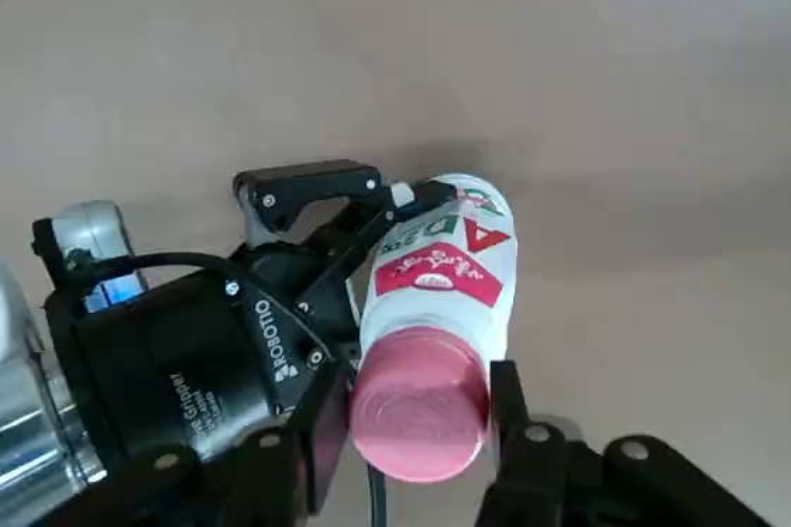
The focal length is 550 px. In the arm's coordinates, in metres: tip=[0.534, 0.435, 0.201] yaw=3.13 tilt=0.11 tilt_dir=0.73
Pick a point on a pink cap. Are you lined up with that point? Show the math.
Pink cap: pixel (420, 407)
Spot straight below the gripper: (423, 382)
Gap right in the picture: about 0.000 m
Gap up in the picture: about -0.003 m
Picture right, in the arm's axes = (cos(yaw), sin(yaw)) = (cos(3.13), sin(3.13)) = (-1.000, 0.012)
Picture up, in the arm's axes = (-sin(yaw), cos(yaw)) = (-0.012, -1.000)
Move = gap right * picture right + gap up * picture up = 0.000 * (-1.000, 0.012) + (-0.003) * (-0.012, -1.000) = (0.000, 0.003) m
New position = tip + move = (0.534, 0.435) + (0.000, 0.003) = (0.534, 0.438) m
Distance to move = sqrt(0.000^2 + 0.003^2) = 0.003 m
Lined up (within 0.02 m)? 0.003 < 0.02, so yes
